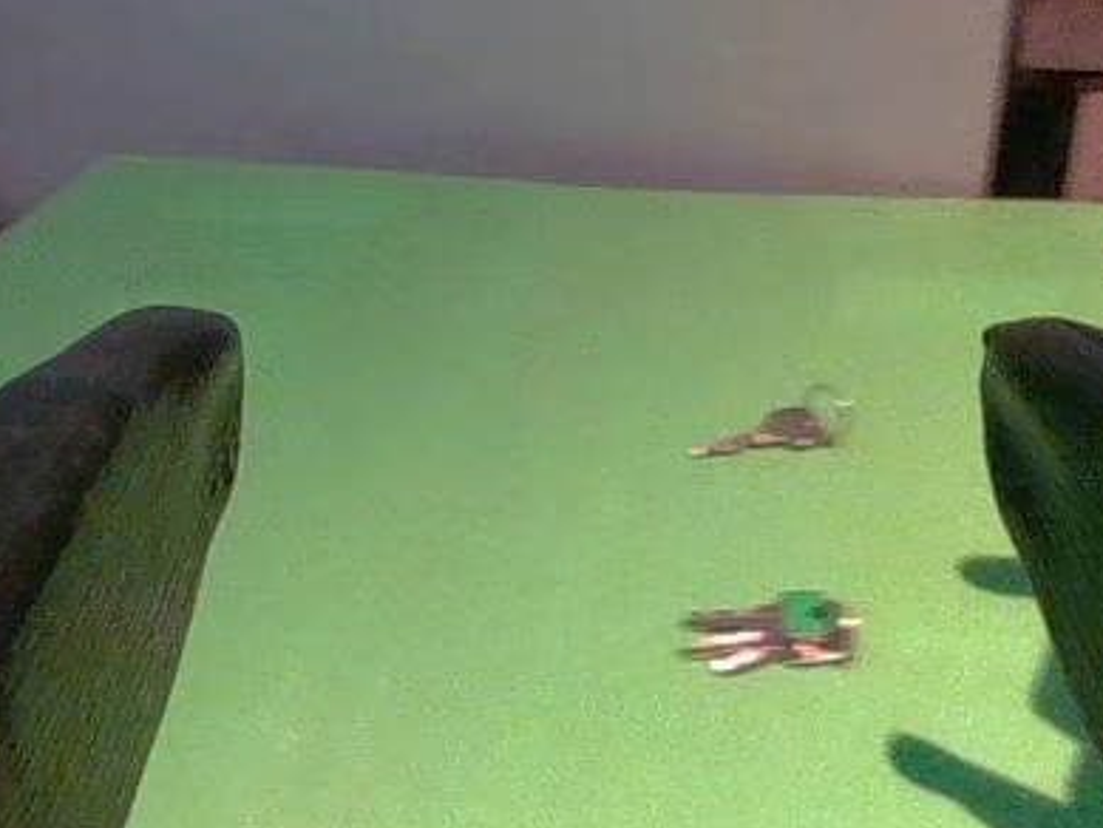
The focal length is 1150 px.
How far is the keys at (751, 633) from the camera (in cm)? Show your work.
True span ≈ 5.5 cm
Opposite edges: (691, 638), (861, 624)
Span in pixels = √((861 - 691)² + (638 - 624)²) = 171 px
Depth = focal length × true span / span in pixels = 1150 × 5.5 / 171 = 37.0 cm
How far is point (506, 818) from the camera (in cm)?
32.4
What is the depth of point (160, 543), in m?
0.08
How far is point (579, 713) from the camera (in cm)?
35.2
